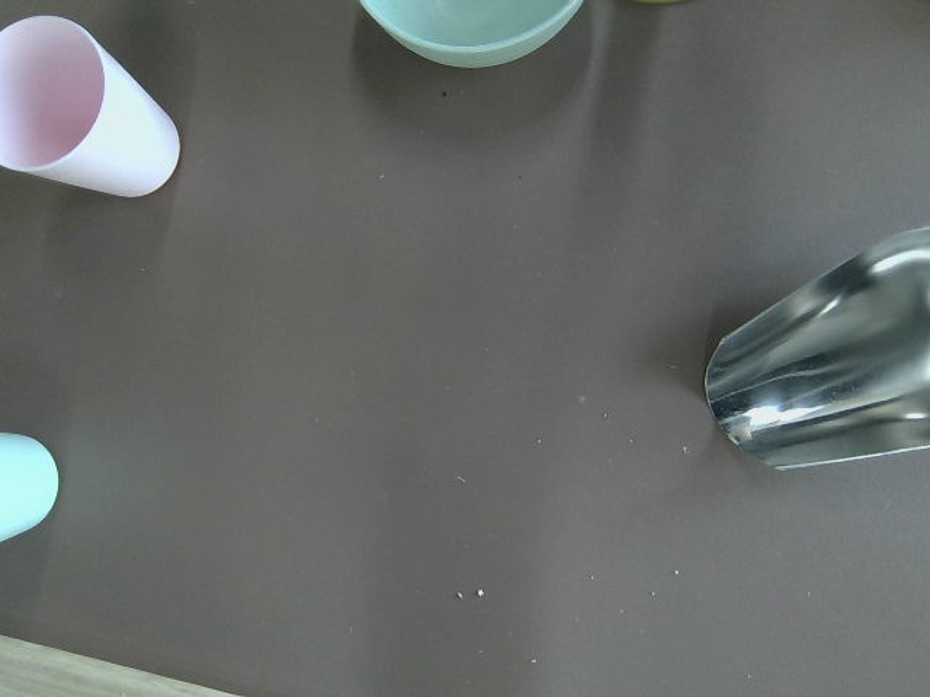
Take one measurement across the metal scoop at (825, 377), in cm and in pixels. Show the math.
Real span ≈ 9.0 cm
Opposite edges: (812, 280), (838, 462)
Span in pixels = √((838 - 812)² + (462 - 280)²) = 184 px
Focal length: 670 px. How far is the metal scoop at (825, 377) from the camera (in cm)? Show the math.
Distance = focal length · real span / span in pixels = 670 · 9.0 / 184 = 32.8 cm
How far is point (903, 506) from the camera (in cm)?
33.3
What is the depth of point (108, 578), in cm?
38.5
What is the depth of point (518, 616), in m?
0.354
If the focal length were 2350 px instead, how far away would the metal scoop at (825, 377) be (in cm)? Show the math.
Distance = focal length · real span / span in pixels = 2350 · 9.0 / 184 = 114.9 cm
